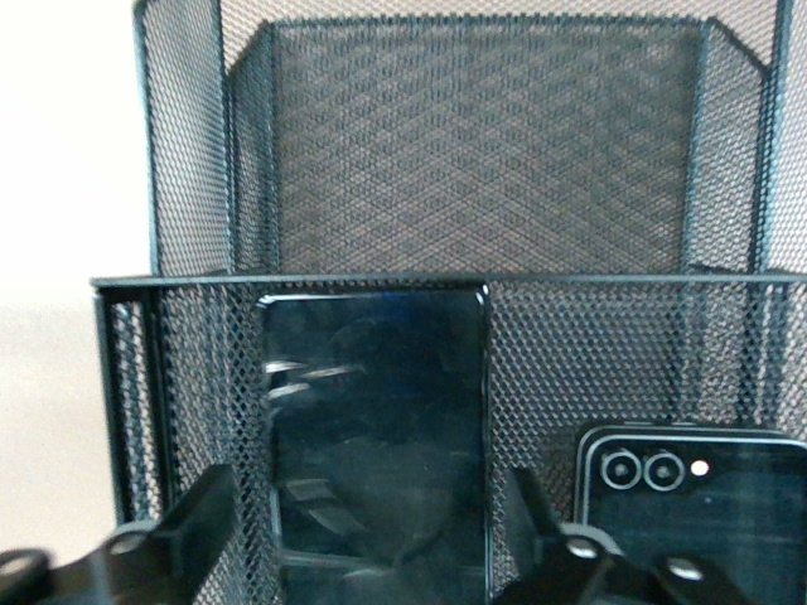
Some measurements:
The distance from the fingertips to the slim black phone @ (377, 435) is 0.018 metres.
